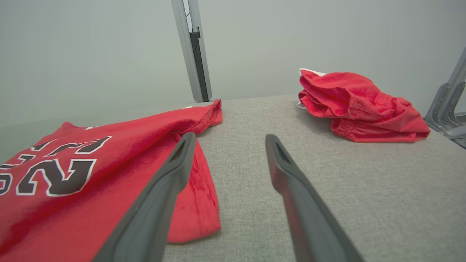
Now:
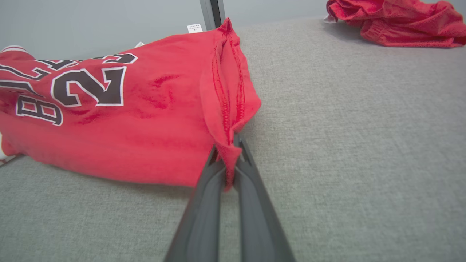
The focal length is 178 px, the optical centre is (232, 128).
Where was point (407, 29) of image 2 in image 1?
[373, 127]
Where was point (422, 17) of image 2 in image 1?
[385, 118]
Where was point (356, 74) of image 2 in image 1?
[329, 180]
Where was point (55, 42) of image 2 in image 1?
[40, 96]
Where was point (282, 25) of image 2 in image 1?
[260, 107]
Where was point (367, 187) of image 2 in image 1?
out of view
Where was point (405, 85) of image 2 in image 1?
[377, 195]
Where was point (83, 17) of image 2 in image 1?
[72, 77]
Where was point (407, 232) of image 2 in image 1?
out of view
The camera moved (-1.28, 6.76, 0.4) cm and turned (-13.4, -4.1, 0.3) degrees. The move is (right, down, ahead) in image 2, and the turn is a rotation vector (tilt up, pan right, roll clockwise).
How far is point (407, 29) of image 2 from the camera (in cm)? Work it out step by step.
Match in image 1: (373, 127)
Lens distortion: too large to triangulate
Estimated depth ≈ 20.6 cm
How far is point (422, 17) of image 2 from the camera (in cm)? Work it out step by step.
Match in image 1: (385, 118)
Lens distortion: too large to triangulate
Estimated depth ≈ 19.6 cm
